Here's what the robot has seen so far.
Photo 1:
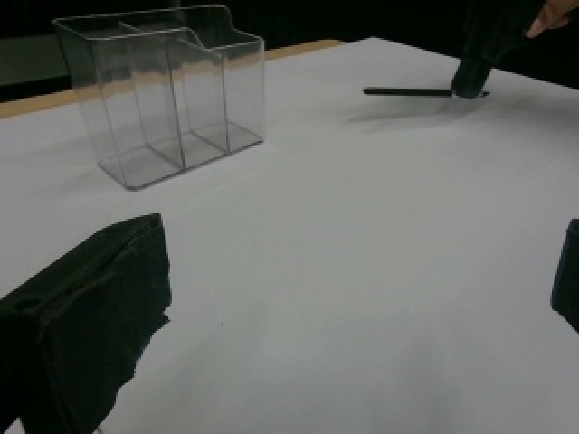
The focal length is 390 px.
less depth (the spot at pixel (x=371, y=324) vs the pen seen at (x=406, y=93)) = the spot at pixel (x=371, y=324)
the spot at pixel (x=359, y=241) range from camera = 24.9 cm
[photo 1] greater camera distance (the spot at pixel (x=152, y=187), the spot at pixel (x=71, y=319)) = the spot at pixel (x=152, y=187)
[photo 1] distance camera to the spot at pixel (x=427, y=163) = 33.6 cm
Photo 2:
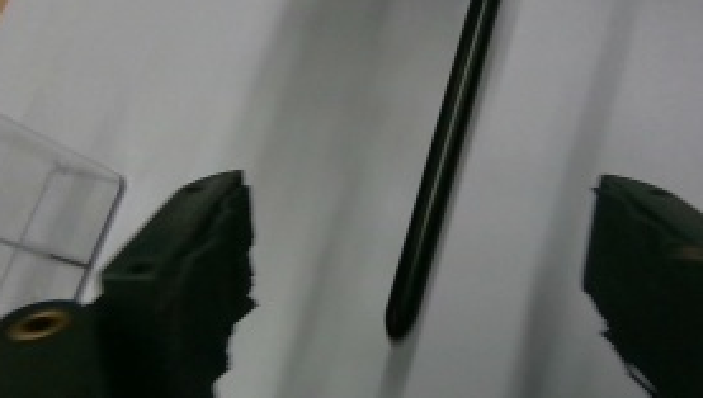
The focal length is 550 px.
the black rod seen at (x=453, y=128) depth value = 13.1 cm
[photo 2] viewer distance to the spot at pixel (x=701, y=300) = 7.0 cm
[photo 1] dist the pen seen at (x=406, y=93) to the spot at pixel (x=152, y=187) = 28.8 cm
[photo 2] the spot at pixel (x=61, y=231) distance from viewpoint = 23.0 cm
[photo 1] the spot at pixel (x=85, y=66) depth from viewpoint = 24.8 cm
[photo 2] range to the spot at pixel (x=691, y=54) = 16.0 cm
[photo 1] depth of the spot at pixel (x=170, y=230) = 25.6 cm
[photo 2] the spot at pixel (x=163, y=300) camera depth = 7.0 cm
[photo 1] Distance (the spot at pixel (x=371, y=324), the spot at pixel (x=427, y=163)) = 18.9 cm
